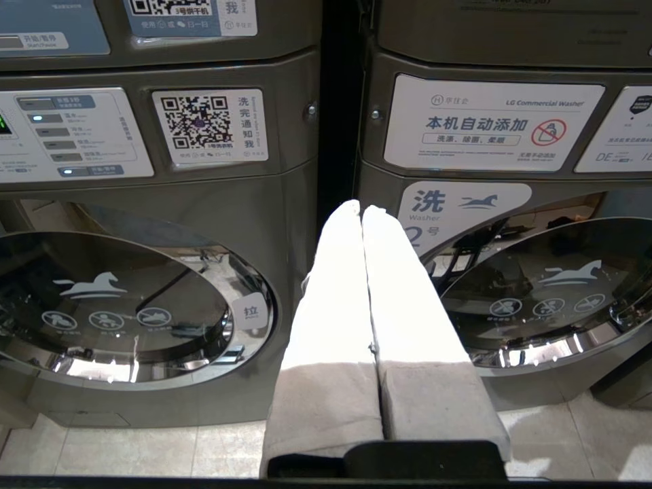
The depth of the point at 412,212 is 54cm.
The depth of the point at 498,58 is 38cm.
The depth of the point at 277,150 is 47cm.
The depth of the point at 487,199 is 53cm.
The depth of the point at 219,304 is 70cm.
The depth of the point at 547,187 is 51cm.
